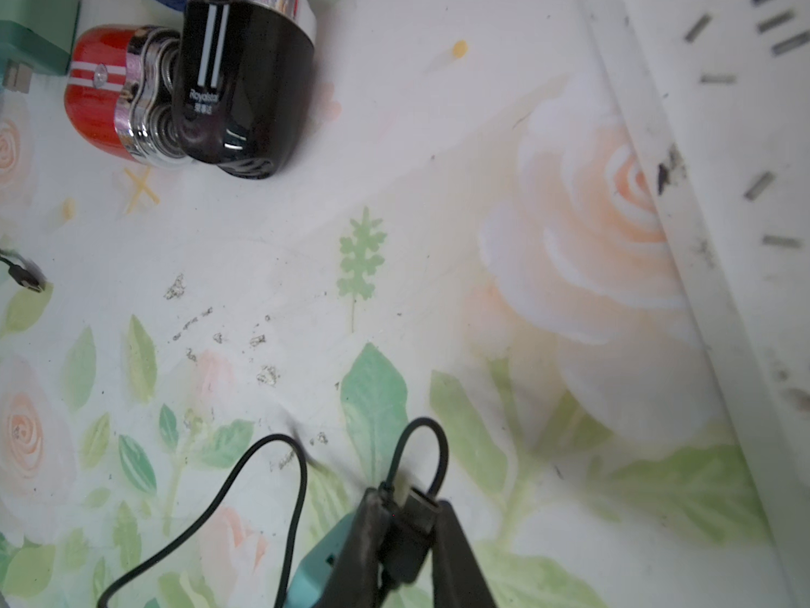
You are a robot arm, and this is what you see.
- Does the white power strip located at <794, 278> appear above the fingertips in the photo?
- Yes.
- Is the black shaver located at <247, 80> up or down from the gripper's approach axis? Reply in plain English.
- To aim directly at the black shaver located at <247, 80>, the end effector must shift, in its own frame, up.
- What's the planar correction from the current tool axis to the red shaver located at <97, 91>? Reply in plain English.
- The sideways and vertical offset from the gripper's axis to the red shaver located at <97, 91> is 14.1 cm left and 9.6 cm up.
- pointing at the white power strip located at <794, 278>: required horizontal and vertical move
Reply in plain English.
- Getting the TCP in line with the white power strip located at <794, 278> takes 9.3 cm right and 5.5 cm up.
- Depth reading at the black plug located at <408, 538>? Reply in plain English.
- The image puts the black plug located at <408, 538> at a depth of 9.0 cm.
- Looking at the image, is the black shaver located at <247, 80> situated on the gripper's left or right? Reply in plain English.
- Compared with the jaws, the black shaver located at <247, 80> is off to the left.
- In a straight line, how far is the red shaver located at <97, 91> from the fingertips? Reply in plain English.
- The separation between the fingertips and the red shaver located at <97, 91> measures 21.2 cm.
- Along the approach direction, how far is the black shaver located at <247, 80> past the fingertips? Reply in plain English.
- Only counting the approach direction, the black shaver located at <247, 80> is forward of the fingertip plane by 10.1 cm.
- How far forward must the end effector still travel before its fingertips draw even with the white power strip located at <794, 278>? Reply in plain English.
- The fingertips would draw even with the white power strip located at <794, 278> after a forward move of 2.0 cm.
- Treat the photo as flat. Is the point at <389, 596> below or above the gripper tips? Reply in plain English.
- In the photo, the point at <389, 596> is below the gripper tips.
